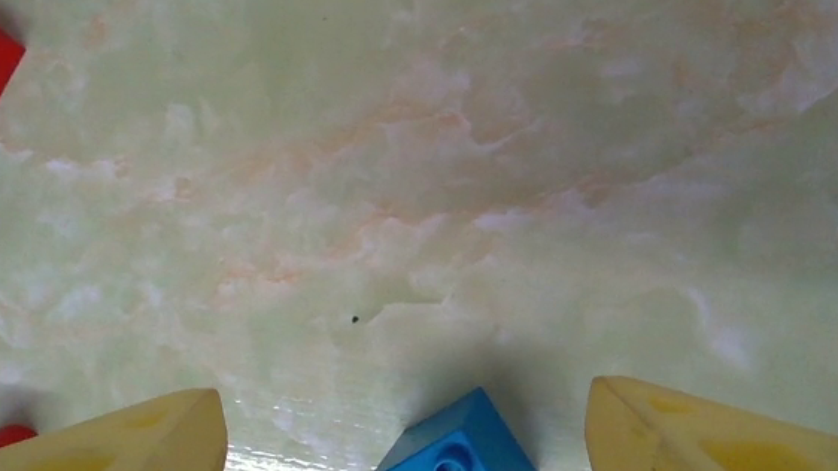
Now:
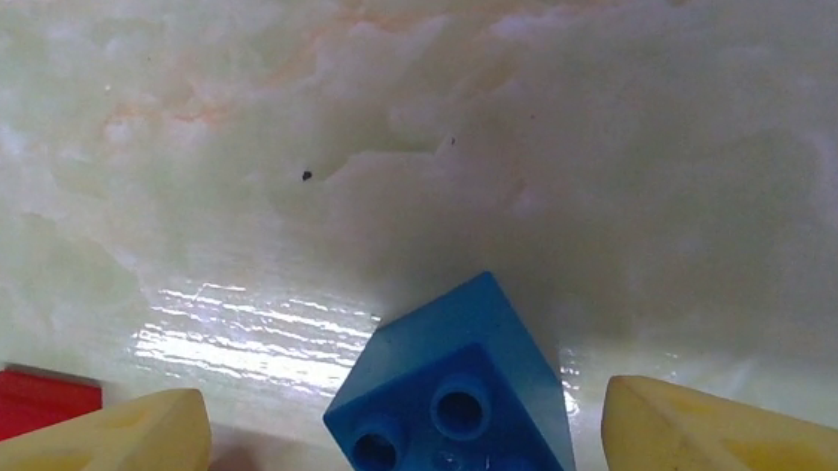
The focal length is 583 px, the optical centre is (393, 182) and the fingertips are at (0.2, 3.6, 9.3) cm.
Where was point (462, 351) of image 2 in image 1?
[456, 436]
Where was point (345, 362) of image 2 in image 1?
[381, 455]
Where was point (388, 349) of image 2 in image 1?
[409, 439]
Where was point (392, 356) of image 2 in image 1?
[411, 443]
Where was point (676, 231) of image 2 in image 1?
[607, 358]
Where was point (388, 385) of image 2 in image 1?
[407, 460]
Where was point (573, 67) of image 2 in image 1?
[528, 247]
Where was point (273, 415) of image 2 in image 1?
out of view
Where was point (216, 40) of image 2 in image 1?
[296, 229]
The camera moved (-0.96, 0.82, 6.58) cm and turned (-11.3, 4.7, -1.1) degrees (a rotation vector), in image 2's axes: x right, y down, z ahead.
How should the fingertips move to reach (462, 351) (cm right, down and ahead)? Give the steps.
Match in image 1: (456, 436)
Lens distortion: small
Without the rotation = (456, 436) rotated by (11.3, -4.7, 1.1) degrees = (402, 308)
Disparity in x = 402 − 462 = -60 px
Pixels from centre = 402 − 393 = 9 px
Depth = (focal length × move right − pixels from centre × move ahead) / disparity = (583 × (-0.96) − 9 × 6.58) / (-60) = (-559.68 − 59.22) / (-60) = -618.9 / (-60) = 10.3 cm
Right of the camera = (x − centre x) × depth / focal length = (462 − 393) × 10.3 / 583 = 1.2 cm
Down from the camera = (y − centre y) × depth / focal length = (351 − 182) × 10.3 / 583 = 3.0 cm
Offset = (right, down, depth) − fingertips = (1.2, 3.0, 10.3) − (0.2, 3.6, 9.3) = (1.0, -0.6, 1.0) cm
If I closed now, would that point be between the fingertips? maybe
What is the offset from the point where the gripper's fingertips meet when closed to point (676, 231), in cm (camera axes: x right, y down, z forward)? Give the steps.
Match in image 1: (607, 358)
Lens distortion: small
Without the rotation = (607, 358) rotated by (11.3, -4.7, 1.1) degrees = (545, 239)
Disparity in x = 545 − 676 = -131 px
Pixels from centre = 545 − 393 = 152 px
Depth = (focal length × move right − pixels from centre × move ahead) / disparity = (583 × (-0.96) − 152 × 6.58) / (-131) = (-559.68 − 1000.16) / (-131) = -1559.84 / (-131) = 11.9 cm
Right of the camera = (x − centre x) × depth / focal length = (676 − 393) × 11.9 / 583 = 5.8 cm
Down from the camera = (y − centre y) × depth / focal length = (231 − 182) × 11.9 / 583 = 1.0 cm
Offset = (right, down, depth) − fingertips = (5.8, 1.0, 11.9) − (0.2, 3.6, 9.3) = (5.6, -2.6, 2.6) cm
If I closed now, would that point be between the fingertips? no
